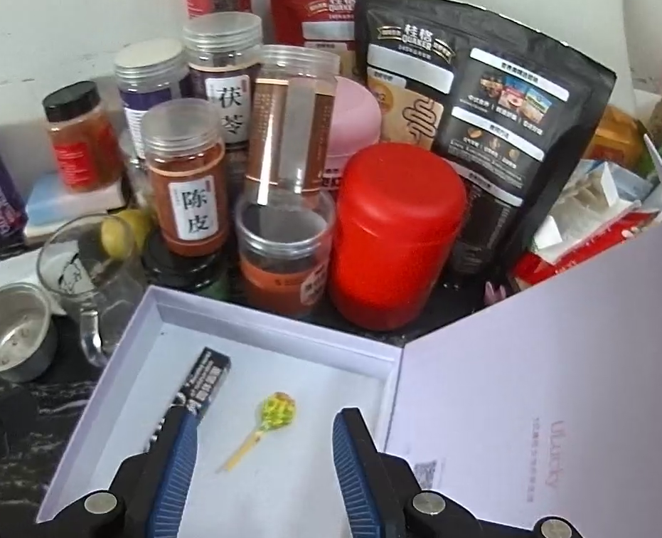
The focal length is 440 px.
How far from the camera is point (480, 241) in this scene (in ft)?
1.311

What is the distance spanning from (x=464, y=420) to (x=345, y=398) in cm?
14.5

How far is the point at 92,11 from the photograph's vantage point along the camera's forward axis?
326 millimetres

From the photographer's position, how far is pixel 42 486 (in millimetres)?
281

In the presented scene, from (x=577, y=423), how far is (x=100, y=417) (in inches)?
13.05

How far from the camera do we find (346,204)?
33.7 cm

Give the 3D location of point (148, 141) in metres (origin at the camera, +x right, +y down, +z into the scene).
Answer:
(-0.124, -0.092, 0.279)

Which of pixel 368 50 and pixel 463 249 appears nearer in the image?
pixel 368 50

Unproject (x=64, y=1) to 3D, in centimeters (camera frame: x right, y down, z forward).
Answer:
(-24.1, -26.7, 30.7)

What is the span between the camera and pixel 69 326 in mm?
383

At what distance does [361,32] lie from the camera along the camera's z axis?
0.372 metres

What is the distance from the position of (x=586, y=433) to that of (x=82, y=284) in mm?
412

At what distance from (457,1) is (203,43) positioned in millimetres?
207

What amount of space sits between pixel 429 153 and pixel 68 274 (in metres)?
0.333

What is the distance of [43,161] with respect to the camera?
427mm

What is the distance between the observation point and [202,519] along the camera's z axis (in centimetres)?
28.8

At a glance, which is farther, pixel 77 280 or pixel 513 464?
pixel 77 280

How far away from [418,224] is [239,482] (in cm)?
24.0

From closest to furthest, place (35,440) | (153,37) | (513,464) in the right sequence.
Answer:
(513,464), (35,440), (153,37)

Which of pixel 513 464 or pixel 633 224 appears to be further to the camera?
pixel 633 224

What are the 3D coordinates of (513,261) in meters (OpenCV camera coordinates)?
(0.181, -0.010, 0.408)

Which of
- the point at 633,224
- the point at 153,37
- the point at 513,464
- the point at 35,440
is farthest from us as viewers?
the point at 153,37

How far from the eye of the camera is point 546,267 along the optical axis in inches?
14.26
